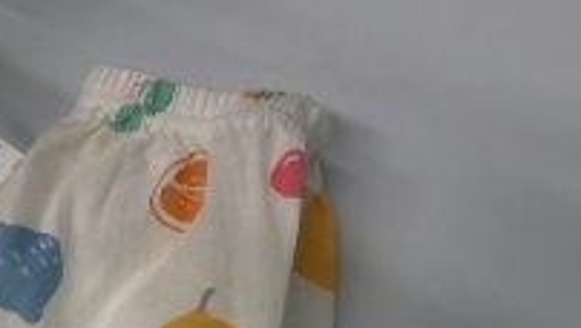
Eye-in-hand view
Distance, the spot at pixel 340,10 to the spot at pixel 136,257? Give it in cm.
12.6
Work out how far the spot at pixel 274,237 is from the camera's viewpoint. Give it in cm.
17.3
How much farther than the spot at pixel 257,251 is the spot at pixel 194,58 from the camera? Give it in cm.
8.1
